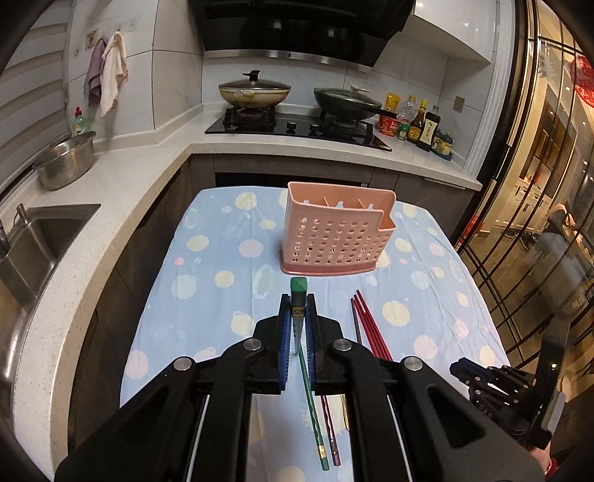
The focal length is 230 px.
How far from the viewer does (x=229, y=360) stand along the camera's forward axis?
0.205ft

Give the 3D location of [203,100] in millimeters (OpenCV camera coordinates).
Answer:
(-536, -798, 1043)

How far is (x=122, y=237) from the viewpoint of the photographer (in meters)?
0.34

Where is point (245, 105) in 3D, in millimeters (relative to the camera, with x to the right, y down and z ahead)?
(-212, -556, 805)

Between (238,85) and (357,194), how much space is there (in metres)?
0.76

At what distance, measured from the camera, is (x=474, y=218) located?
976 mm

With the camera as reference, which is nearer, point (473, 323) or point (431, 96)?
point (473, 323)

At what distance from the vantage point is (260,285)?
0.37 metres

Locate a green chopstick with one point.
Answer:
[299,291]

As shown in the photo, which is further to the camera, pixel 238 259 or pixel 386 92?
pixel 386 92

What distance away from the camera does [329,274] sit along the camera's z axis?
40.2 centimetres

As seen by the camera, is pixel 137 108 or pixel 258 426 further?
pixel 137 108

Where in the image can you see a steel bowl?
(67, 163)

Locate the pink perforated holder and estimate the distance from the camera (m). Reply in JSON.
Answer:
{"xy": [334, 237], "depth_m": 0.346}

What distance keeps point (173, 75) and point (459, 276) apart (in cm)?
116.3

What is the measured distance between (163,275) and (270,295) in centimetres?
19.3

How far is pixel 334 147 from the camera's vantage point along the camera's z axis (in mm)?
771

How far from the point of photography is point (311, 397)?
0.24 meters

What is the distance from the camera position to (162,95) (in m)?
0.60

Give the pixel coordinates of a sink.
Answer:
[41,237]
